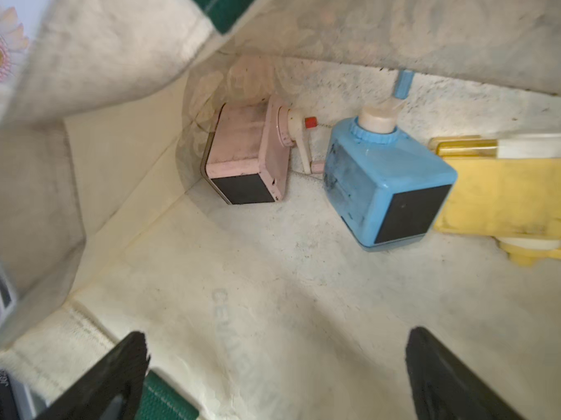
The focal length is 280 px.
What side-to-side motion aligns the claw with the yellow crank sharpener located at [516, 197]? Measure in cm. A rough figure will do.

15 to the right

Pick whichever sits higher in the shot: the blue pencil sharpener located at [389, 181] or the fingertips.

the blue pencil sharpener located at [389, 181]

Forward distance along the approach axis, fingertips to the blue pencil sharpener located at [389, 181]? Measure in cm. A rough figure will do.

8

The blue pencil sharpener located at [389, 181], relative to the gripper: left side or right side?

right

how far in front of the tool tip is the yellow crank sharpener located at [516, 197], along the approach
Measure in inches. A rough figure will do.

4

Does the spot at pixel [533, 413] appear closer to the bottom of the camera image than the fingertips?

yes

